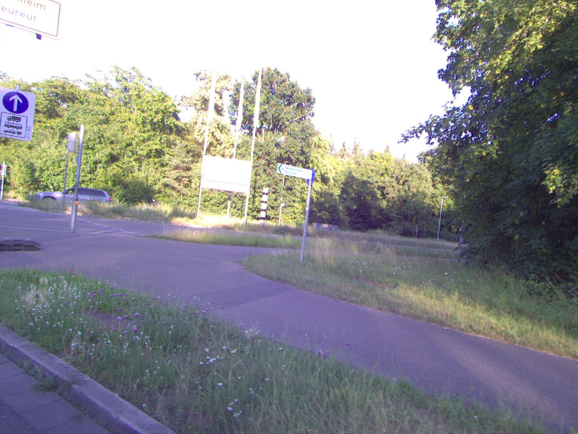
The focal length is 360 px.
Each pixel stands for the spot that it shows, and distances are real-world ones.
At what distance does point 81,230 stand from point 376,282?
1153 cm

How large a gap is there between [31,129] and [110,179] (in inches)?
1496

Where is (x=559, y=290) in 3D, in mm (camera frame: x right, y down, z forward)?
(6129, 1599, 7681)

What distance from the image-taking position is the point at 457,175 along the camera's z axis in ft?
29.0

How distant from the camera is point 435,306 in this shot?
6.28 m

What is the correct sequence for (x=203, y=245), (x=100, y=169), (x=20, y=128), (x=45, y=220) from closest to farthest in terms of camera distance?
1. (x=20, y=128)
2. (x=203, y=245)
3. (x=45, y=220)
4. (x=100, y=169)

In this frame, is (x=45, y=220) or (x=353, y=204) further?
(x=353, y=204)

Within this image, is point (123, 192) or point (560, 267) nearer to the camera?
point (560, 267)

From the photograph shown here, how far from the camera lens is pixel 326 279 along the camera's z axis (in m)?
7.85

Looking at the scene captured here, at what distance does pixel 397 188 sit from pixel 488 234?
57.0 m

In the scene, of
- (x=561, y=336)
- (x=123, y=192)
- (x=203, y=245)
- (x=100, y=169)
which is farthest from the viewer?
(x=100, y=169)

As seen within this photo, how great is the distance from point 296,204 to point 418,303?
44226 millimetres

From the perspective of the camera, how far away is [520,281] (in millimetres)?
8688

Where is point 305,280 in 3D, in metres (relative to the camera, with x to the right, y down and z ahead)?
(0.37, 1.31, 7.53)

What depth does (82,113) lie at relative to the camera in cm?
4307

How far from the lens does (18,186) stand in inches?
1676

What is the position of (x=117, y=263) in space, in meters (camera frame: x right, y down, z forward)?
(-3.71, 0.98, 7.97)

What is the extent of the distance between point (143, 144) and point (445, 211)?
183ft

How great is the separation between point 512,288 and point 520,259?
134 cm

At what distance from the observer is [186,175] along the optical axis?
45733 millimetres

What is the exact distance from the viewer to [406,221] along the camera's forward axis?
67.9m

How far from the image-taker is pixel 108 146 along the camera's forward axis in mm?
43406

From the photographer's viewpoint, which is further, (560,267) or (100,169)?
(100,169)
